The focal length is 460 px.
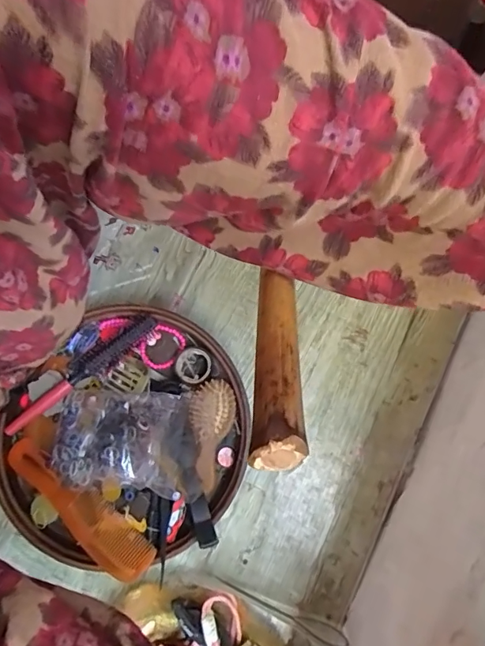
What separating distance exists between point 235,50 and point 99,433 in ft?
1.47

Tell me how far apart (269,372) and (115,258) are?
1.464ft

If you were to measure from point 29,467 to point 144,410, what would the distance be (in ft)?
0.50

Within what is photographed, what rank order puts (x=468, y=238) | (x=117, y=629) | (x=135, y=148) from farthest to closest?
1. (x=117, y=629)
2. (x=468, y=238)
3. (x=135, y=148)

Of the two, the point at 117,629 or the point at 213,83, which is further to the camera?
the point at 117,629

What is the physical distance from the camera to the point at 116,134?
17.6 cm

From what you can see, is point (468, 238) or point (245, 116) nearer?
point (245, 116)

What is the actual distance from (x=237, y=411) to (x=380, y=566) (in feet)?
0.78

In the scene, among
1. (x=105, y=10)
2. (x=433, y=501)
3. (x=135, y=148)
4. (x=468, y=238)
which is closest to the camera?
(x=105, y=10)

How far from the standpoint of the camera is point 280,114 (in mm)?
180

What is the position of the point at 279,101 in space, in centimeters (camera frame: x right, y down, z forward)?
(1.4, -8.6, 17.8)

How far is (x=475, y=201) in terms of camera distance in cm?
21.1

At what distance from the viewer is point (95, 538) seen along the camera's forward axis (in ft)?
1.64

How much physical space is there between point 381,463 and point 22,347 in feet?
1.49

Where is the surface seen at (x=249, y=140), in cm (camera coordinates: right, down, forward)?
(0.3, -7.3, 18.4)

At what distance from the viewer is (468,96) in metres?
0.19

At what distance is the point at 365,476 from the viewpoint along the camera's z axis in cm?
58.3

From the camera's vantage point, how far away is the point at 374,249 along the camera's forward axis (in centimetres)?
27.3

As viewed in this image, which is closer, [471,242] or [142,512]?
[471,242]

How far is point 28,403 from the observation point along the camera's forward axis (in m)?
0.55

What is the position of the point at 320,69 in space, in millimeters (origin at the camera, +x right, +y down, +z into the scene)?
(31, -99, 179)

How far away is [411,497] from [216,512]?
0.762ft

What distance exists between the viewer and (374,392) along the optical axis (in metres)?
0.61
